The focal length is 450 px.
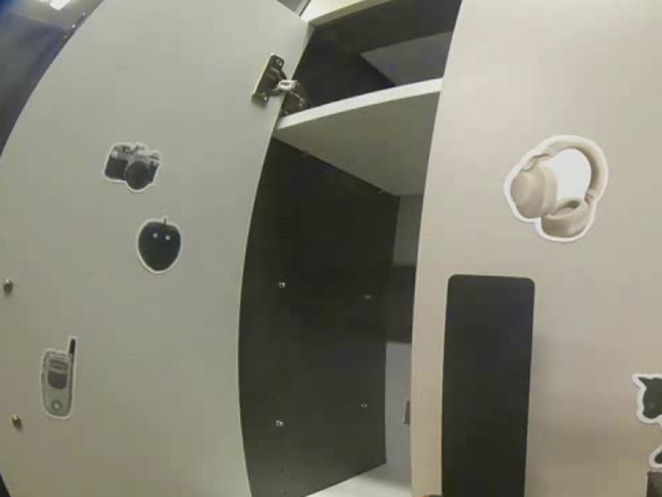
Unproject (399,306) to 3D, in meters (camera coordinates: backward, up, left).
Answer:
(-0.626, -0.095, -0.099)

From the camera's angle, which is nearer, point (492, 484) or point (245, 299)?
point (492, 484)

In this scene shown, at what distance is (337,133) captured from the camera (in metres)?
0.43

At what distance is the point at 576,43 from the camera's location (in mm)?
204

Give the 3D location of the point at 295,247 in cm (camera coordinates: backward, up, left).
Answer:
(-48.6, 0.1, 4.0)

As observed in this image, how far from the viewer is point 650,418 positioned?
13.5 cm

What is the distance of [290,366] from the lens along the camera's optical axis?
0.47m

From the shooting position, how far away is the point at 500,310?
163 mm

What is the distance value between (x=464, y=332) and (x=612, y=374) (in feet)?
0.23

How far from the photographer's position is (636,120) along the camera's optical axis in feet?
0.56

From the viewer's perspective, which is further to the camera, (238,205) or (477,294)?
(238,205)

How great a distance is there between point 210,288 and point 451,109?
0.27 m

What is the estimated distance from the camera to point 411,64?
52.9 cm

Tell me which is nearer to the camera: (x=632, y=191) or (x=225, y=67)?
(x=632, y=191)

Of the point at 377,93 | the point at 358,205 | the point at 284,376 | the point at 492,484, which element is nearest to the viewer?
the point at 492,484

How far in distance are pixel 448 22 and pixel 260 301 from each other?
0.38 meters

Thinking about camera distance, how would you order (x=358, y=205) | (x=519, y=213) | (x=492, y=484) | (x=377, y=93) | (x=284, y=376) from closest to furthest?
(x=492, y=484)
(x=519, y=213)
(x=377, y=93)
(x=284, y=376)
(x=358, y=205)

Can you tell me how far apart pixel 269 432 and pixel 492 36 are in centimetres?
45.3

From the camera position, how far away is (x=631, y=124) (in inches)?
6.82

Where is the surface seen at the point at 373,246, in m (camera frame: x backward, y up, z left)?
(-0.600, 0.003, -0.058)

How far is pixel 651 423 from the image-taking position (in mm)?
134

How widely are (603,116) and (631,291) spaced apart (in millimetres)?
106
